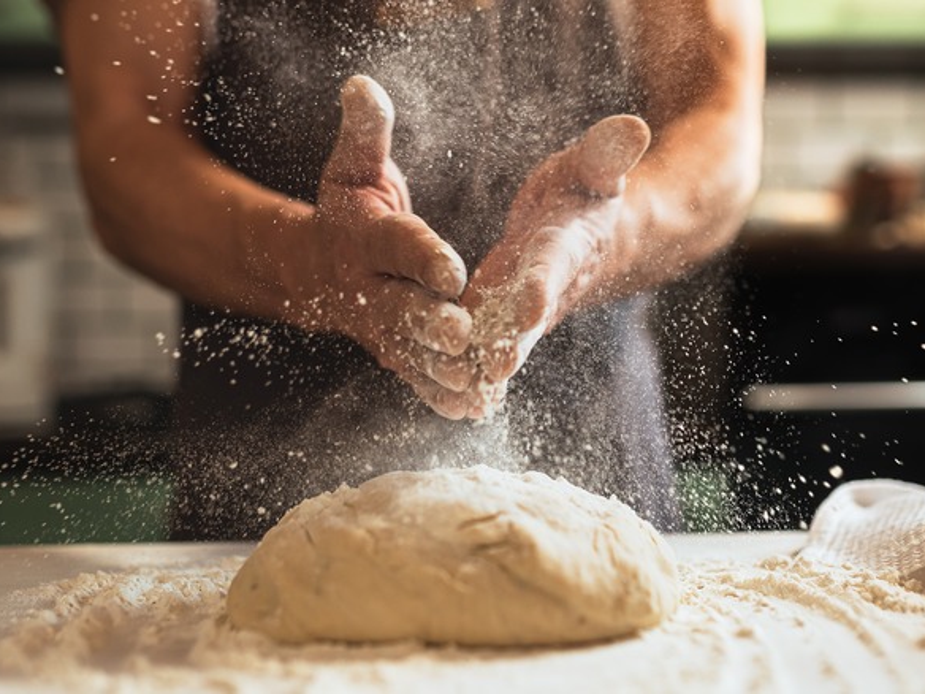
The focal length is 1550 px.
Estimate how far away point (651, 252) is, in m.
1.09
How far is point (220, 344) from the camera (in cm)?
116.0
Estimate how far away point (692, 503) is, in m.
1.11
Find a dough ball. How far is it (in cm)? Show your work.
Position in the image: (458, 564)
Opposite edges: (239, 571), (673, 558)
Span in the image = √((673 − 239)² + (571 − 558)²) = 434 px
Actual span ≈ 24.0 cm
Distance from the camera = focal length × actual span ÷ span in the image = 1550 × 24.0 ÷ 434 = 85.7 cm
